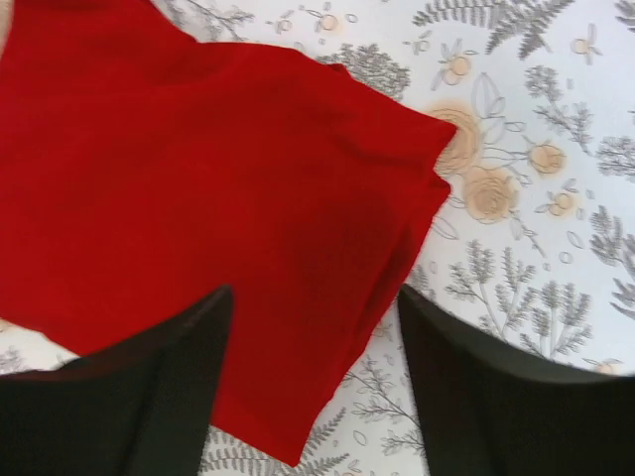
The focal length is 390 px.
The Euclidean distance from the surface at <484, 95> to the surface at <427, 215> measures 7.7 cm.
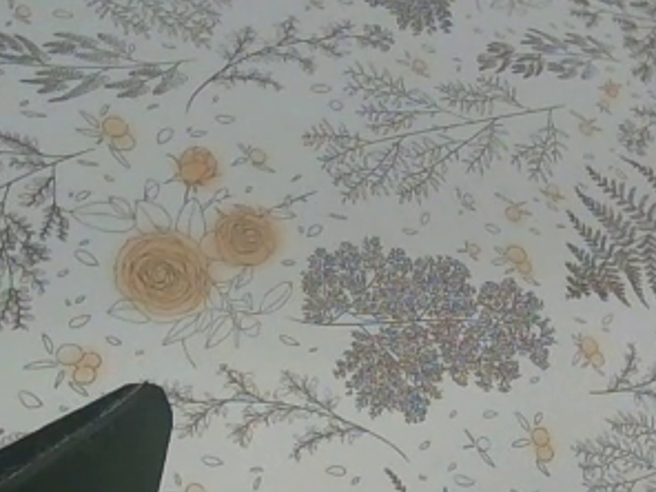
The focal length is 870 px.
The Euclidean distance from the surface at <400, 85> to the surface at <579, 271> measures 13.7 cm.
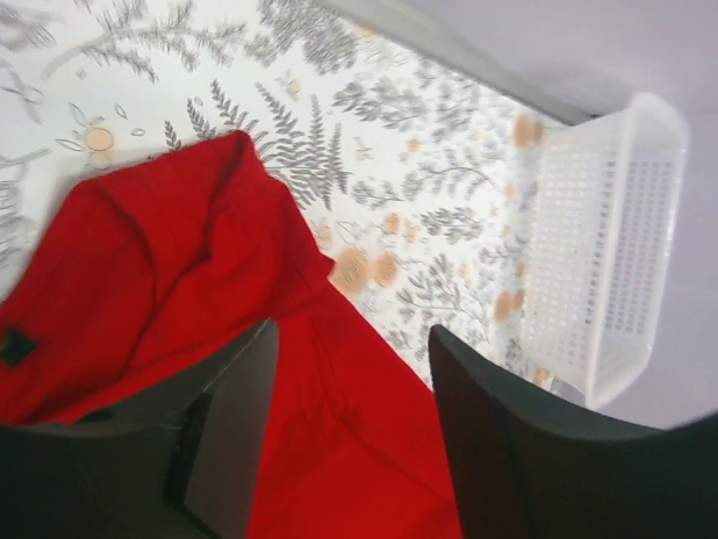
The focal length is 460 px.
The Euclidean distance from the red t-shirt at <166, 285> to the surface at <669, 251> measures 69.5 cm.
